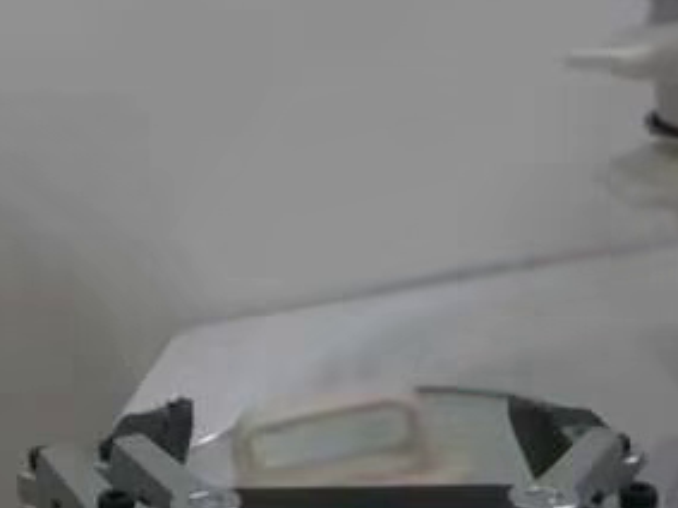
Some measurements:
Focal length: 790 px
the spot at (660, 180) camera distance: 0.355 metres
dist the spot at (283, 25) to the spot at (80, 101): 0.197 metres
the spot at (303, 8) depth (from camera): 0.671 metres
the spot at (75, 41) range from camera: 0.688 metres
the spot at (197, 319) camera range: 0.744 metres
